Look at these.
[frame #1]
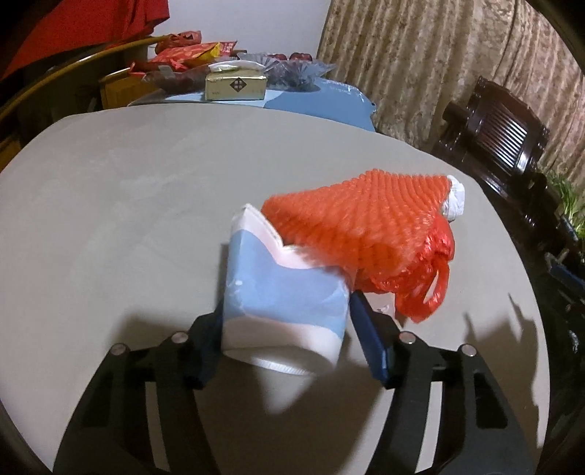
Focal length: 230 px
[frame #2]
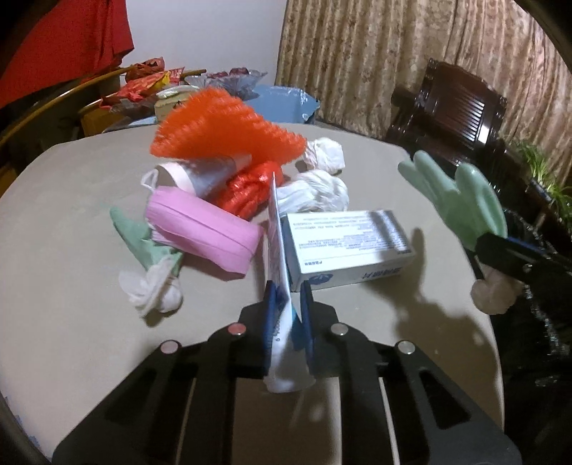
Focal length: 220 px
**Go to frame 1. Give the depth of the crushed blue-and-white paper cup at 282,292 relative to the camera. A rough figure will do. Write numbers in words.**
Ten centimetres

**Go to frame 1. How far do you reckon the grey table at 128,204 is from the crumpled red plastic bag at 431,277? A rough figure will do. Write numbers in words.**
Twenty-five centimetres

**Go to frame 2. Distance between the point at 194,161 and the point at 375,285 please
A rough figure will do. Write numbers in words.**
Eighteen centimetres

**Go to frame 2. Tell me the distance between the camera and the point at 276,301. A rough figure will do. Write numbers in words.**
Eleven centimetres

